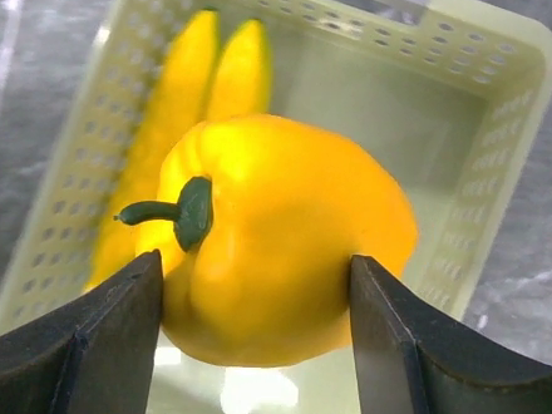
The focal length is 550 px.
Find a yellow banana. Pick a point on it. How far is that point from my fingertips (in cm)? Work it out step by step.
Where the fingertips would meet: at (259, 268), depth ≈ 14.9 cm
Yellow banana: at (238, 92), depth ≈ 29.3 cm
Forward = object depth − fingertip depth = 29.3 − 14.9 = 14.4 cm
Right of the fingertips ≈ -1.7 cm
Down from the fingertips ≈ -7.6 cm
Total distance = √(forward² + right² + down²) = √(14.4² + (-1.7)² + (-7.6)²) = 16.4 cm
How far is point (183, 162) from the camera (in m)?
0.160
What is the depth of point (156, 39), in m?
0.304
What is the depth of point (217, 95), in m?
0.298
